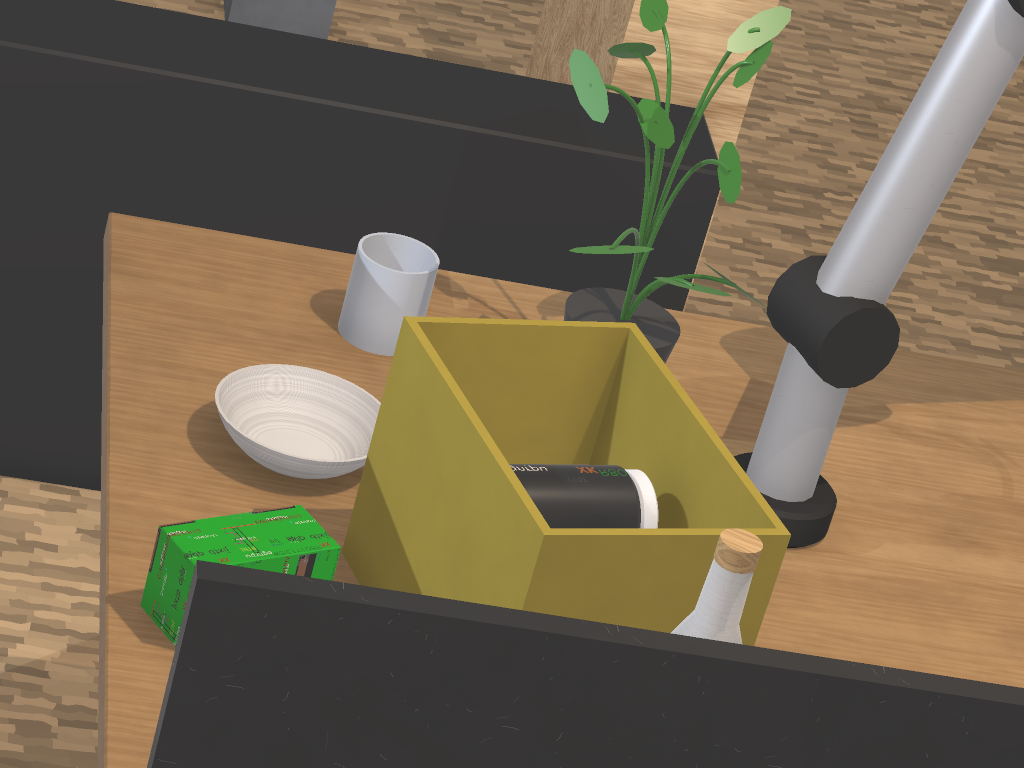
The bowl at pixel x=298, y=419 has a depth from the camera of 3.0 m.
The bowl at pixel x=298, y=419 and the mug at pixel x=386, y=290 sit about 0.2 m from each other.
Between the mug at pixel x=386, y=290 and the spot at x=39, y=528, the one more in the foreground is the mug at pixel x=386, y=290.
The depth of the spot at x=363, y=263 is 3.1 m.
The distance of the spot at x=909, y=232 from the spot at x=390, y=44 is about 2.8 m.
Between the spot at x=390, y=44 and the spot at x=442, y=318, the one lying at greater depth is the spot at x=390, y=44.
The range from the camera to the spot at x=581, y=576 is 2.6 m.
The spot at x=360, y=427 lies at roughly 3.0 m from the camera.
